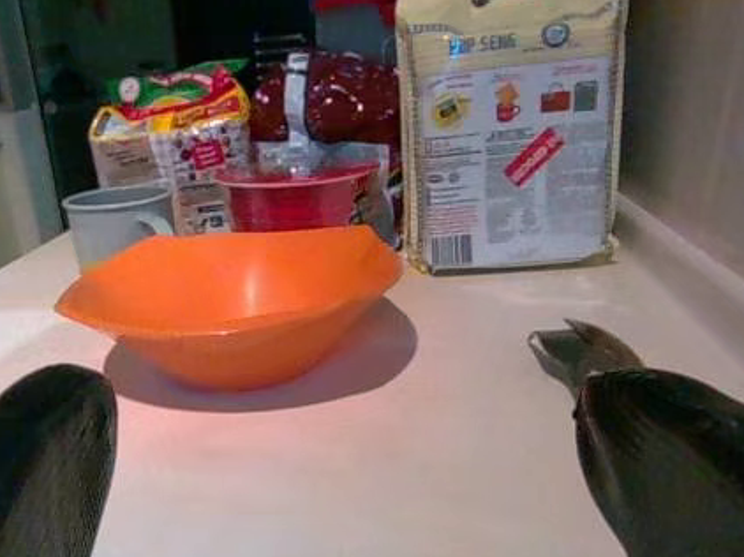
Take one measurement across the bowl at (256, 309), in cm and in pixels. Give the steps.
Real size ~ 14.9 cm
Edges: (70, 320), (378, 302)
Size in the image = sqrt((378 - 70)**2 + (320 - 302)**2) = 309 px
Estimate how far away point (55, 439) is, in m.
0.078
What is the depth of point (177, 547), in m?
0.261
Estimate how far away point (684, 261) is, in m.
0.431
